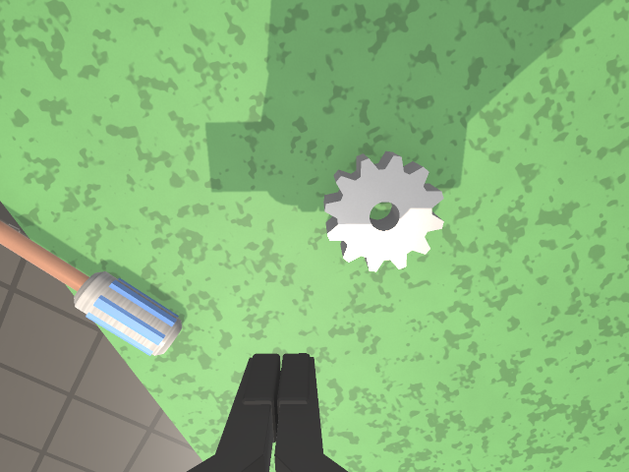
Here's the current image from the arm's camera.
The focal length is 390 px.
<question>The screwdriver at pixel (104, 298) and the spot at pixel (309, 340): which one is nearer to the camera?
A: the screwdriver at pixel (104, 298) B: the spot at pixel (309, 340)</question>
<answer>A</answer>
<question>What's the camera's distance to the gear at pixel (393, 226)?
A: 0.09 meters B: 0.18 meters</question>
<answer>B</answer>
<question>Range to the spot at pixel (106, 319)?
A: 0.19 meters B: 0.12 meters C: 0.48 meters D: 0.30 meters</question>
<answer>A</answer>
